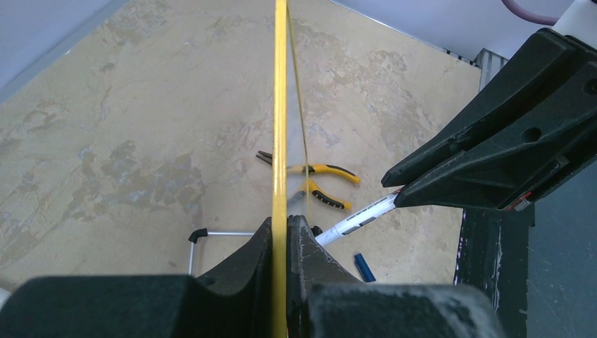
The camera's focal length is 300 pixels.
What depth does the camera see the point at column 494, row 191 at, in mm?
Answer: Looks like 194 mm.
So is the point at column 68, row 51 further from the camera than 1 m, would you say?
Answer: no
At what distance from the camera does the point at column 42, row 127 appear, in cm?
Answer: Roughly 42.2 cm from the viewpoint.
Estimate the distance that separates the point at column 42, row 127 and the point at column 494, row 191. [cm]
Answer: Looks like 54.7 cm.
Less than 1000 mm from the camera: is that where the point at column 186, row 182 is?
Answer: yes
